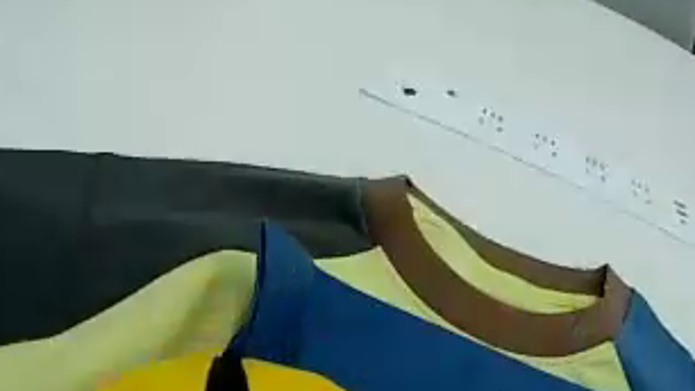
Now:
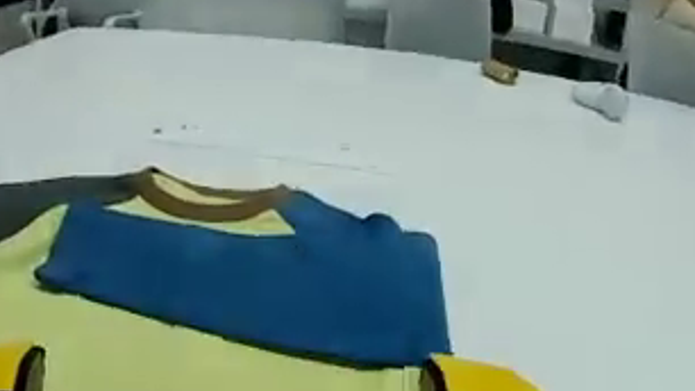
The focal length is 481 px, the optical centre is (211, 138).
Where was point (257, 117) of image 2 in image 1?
[537, 94]
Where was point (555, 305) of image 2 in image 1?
out of view
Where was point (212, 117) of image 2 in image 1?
[475, 77]
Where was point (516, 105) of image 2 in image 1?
out of view
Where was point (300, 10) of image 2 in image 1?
out of view
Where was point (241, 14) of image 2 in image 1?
out of view
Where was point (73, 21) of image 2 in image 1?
out of view
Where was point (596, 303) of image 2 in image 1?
out of view
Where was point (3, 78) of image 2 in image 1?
out of view
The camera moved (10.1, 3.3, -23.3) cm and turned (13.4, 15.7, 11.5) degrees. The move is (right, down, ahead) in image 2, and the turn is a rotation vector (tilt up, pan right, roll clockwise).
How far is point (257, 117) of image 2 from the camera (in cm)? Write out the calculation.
Same point in image 1: (537, 94)
Lens distortion: too large to triangulate
Depth ≈ 61.6 cm
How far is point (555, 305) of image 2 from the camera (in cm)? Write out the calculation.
Same point in image 1: out of view, so can't triangulate
Depth ≈ 27.4 cm
